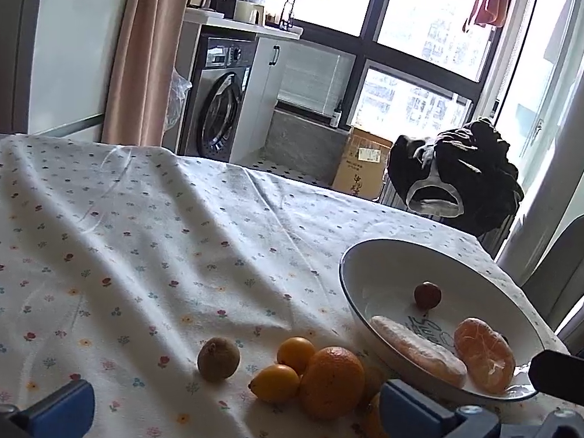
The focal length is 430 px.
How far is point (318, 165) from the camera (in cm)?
278.8
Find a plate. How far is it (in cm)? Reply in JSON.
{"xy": [381, 271], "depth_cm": 38.5}
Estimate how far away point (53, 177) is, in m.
0.437
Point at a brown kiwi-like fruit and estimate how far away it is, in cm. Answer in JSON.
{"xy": [219, 358], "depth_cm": 25.4}
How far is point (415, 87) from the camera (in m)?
2.455
